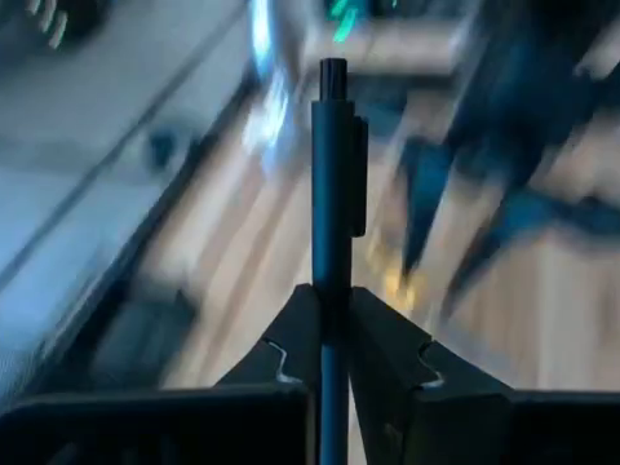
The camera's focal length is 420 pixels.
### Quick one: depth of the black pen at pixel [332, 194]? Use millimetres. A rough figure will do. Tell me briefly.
Roughly 99 mm from the viewpoint.

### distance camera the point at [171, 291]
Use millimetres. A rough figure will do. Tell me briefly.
It's 439 mm away.

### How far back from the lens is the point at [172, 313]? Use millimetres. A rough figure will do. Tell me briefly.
420 mm from the camera.

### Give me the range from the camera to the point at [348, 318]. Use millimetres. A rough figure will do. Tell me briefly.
Estimated at 92 mm.

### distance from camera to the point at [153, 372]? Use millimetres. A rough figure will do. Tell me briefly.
Estimated at 379 mm.

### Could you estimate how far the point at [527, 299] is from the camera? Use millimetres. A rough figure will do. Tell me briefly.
Maybe 372 mm.

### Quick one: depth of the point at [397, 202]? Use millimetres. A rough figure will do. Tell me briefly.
Approximately 469 mm.

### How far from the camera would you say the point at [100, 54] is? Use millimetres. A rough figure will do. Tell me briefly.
2870 mm, roughly.

